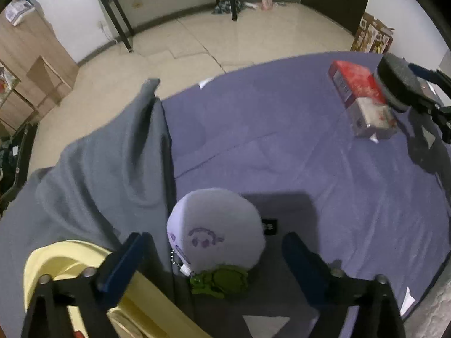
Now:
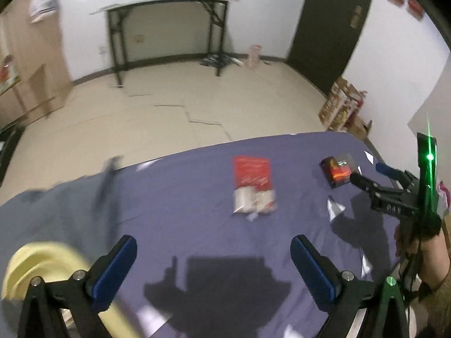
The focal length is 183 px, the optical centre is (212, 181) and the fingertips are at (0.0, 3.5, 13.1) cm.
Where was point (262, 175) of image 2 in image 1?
[370, 85]
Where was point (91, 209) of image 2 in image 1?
[127, 158]
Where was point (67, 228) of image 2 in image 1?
[89, 206]
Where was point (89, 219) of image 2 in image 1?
[125, 179]
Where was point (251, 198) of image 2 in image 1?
[375, 112]
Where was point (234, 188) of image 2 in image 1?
[344, 101]
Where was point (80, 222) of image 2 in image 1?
[109, 193]
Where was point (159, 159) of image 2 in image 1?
[218, 76]
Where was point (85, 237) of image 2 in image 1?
[122, 210]
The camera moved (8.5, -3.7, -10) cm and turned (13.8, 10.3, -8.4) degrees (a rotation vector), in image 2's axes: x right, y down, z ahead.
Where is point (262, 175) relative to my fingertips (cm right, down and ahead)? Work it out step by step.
Same point in image 1: (370, 85)
Lens distortion: too large to triangulate
Depth: about 27.2 cm
Right of the camera: about 7.6 cm
Down from the camera: about -0.9 cm
From the fingertips = (right, down, depth) - fingertips = (7.6, -0.9, 27.2) - (0.0, 3.5, 13.1) = (7.6, -4.4, 14.1) cm
Is that point where the fingertips would close? no
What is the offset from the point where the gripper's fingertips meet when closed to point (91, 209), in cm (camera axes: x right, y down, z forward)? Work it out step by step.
Same point in image 1: (127, 158)
Lens distortion: too large to triangulate
Depth: about 22.2 cm
Right of the camera: about -17.6 cm
Down from the camera: about 4.0 cm
From the fingertips = (right, down, depth) - fingertips = (-17.6, 4.0, 22.2) - (0.0, 3.5, 13.1) = (-17.6, 0.5, 9.1) cm
Is that point where the fingertips would close? no
